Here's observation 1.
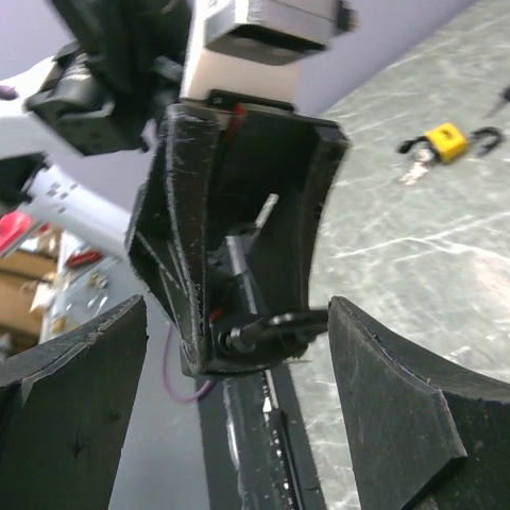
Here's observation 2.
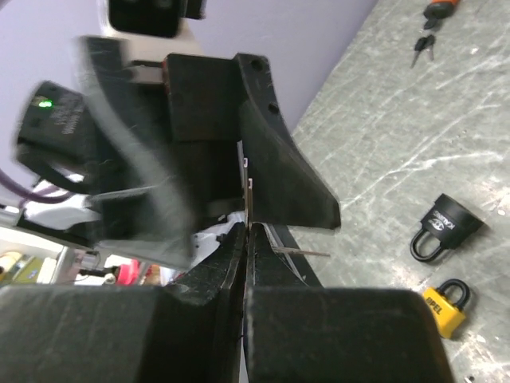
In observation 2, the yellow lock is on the right.
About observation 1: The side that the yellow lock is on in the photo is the right.
